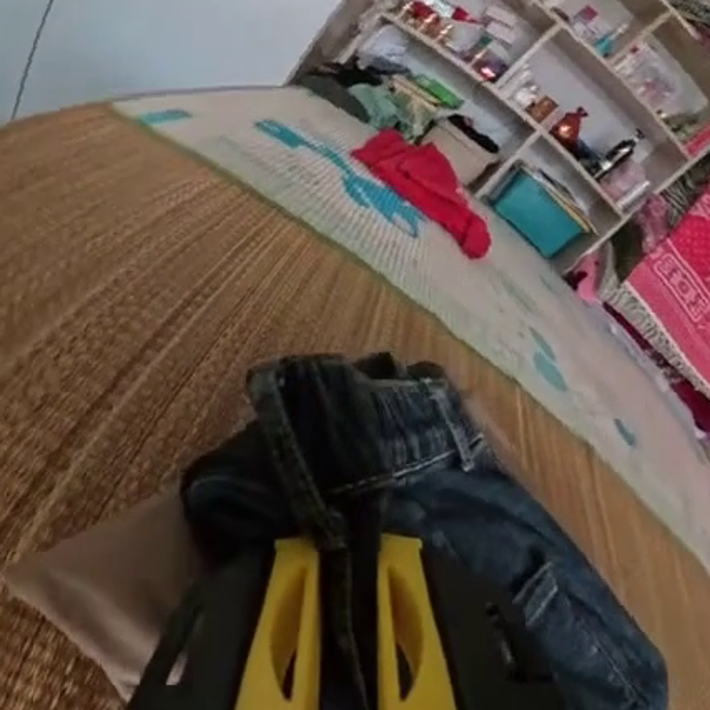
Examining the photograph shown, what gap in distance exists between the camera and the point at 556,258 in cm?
260.5

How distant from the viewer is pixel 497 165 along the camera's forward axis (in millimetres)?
2550

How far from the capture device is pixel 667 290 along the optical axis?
7.093 feet

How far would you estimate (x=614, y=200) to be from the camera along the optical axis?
2368mm

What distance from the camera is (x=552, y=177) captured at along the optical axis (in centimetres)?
252.6

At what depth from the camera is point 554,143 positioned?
2.369 m

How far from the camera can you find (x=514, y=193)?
257.4cm

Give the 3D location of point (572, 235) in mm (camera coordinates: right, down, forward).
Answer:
(1171, -734, 2553)

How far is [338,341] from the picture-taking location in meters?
0.716

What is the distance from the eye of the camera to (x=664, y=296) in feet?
7.145
